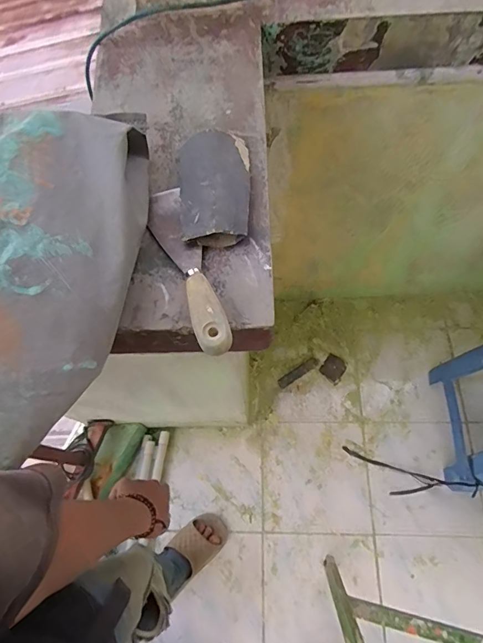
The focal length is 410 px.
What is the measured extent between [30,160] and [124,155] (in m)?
0.086

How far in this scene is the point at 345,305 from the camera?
1.352 meters

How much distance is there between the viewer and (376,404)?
4.041 ft

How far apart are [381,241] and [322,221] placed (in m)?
0.196

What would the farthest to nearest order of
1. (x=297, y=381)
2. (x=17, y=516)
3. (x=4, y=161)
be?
(x=297, y=381), (x=4, y=161), (x=17, y=516)

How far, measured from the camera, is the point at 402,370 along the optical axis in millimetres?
1254

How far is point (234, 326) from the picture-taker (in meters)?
0.387

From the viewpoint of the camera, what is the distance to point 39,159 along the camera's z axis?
38.4cm

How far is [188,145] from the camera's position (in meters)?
0.471

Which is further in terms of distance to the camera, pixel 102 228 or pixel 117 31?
pixel 117 31

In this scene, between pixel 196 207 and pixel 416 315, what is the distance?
44.38 inches

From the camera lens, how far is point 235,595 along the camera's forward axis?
3.463ft

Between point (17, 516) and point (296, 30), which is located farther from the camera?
point (296, 30)

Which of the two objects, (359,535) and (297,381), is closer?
(359,535)

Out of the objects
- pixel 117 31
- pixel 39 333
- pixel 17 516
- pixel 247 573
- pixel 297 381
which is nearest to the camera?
pixel 17 516

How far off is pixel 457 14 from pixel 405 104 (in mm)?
163

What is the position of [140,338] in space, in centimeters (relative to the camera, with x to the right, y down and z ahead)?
(-10.1, 1.7, 40.9)

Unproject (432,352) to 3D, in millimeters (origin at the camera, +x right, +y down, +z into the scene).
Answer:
(594, 96, 1271)

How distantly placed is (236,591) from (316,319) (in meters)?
0.804

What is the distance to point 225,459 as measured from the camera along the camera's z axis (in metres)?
1.196

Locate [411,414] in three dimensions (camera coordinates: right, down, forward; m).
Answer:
(0.501, 0.275, 1.202)

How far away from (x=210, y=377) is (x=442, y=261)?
2.707 feet

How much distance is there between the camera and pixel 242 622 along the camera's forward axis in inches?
40.38
